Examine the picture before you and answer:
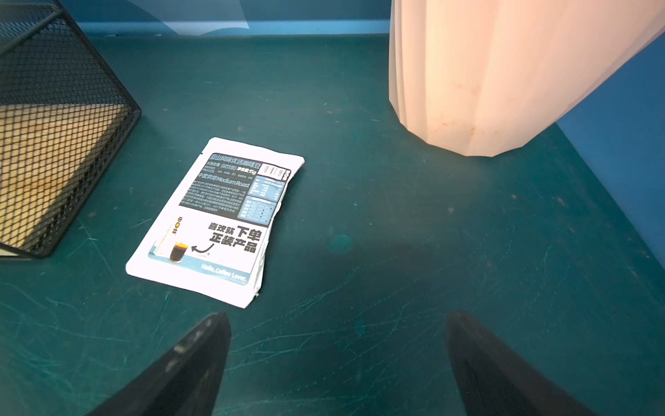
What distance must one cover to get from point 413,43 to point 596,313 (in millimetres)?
217

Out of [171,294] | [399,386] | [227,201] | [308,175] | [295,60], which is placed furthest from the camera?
[295,60]

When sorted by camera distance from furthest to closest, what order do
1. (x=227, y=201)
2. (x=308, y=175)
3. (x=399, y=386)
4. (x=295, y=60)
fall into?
1. (x=295, y=60)
2. (x=308, y=175)
3. (x=227, y=201)
4. (x=399, y=386)

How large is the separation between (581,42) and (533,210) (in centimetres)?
12.1

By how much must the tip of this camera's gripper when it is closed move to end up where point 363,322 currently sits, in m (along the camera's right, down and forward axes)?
(0.016, 0.027, 0.061)

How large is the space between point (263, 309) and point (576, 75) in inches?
9.62

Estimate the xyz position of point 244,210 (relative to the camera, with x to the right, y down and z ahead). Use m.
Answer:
(-0.071, 0.009, 0.189)

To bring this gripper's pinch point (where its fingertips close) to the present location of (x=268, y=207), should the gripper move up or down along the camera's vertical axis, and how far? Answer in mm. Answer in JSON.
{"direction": "up", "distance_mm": 44}

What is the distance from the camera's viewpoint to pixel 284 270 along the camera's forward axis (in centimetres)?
17.4

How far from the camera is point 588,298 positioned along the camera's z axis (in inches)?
6.42

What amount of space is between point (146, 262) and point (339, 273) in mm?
144

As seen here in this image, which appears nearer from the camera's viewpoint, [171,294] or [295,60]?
[171,294]

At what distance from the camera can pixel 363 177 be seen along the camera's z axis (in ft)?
0.719

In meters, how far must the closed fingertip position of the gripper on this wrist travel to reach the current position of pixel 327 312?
0.068

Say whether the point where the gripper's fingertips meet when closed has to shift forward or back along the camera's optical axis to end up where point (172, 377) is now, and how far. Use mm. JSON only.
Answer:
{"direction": "back", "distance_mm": 28}

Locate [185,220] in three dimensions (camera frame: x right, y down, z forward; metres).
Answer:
(-0.117, 0.016, 0.185)

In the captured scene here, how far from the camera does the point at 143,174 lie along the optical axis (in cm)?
22.1

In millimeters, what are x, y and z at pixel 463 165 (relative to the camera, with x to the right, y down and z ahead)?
(126, -29, 224)

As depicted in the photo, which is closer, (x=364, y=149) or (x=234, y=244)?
(x=234, y=244)

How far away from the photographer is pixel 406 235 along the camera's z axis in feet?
0.618

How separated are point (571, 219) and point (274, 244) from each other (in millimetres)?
247

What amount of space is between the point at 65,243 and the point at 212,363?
196mm

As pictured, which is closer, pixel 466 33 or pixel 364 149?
pixel 466 33

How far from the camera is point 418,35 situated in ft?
0.544

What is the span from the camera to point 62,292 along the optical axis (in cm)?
16.6

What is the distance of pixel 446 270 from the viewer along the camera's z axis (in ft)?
0.570

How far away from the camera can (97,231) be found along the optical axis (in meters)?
0.190
